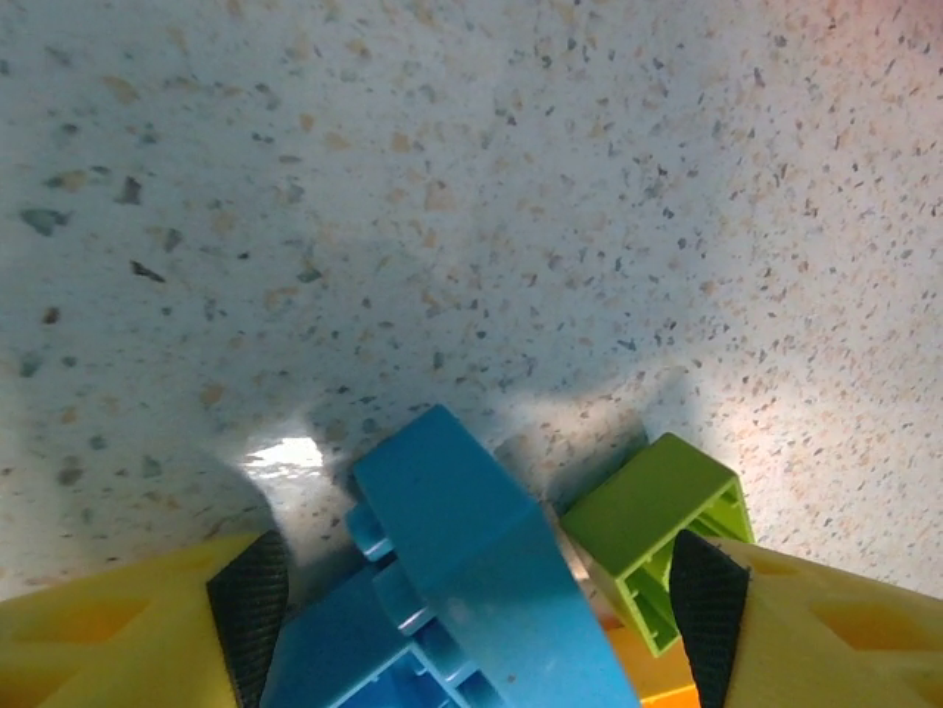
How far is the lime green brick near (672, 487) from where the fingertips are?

Around 4.5 cm to the lime green brick near (672, 487).

